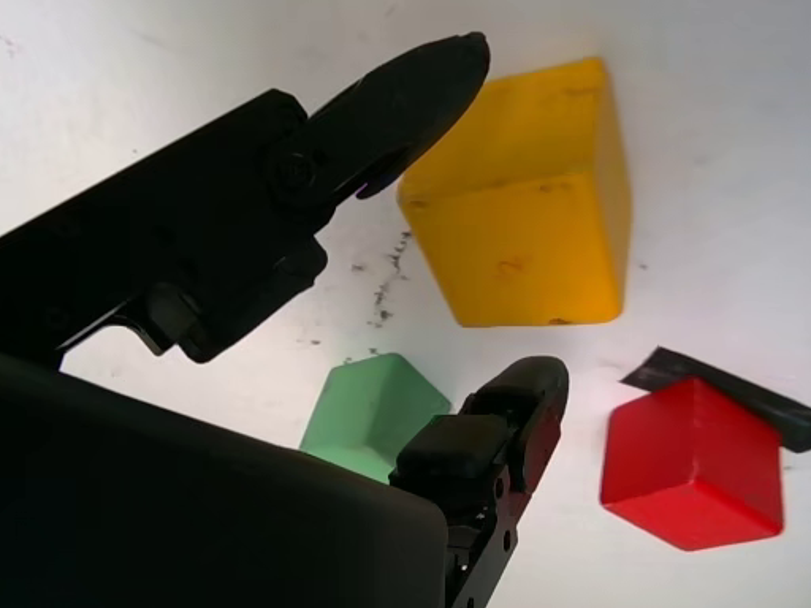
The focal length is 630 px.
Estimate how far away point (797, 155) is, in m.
0.163
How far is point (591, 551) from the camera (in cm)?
41.4
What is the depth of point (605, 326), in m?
0.236
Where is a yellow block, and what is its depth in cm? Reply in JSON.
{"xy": [521, 192], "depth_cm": 13.7}
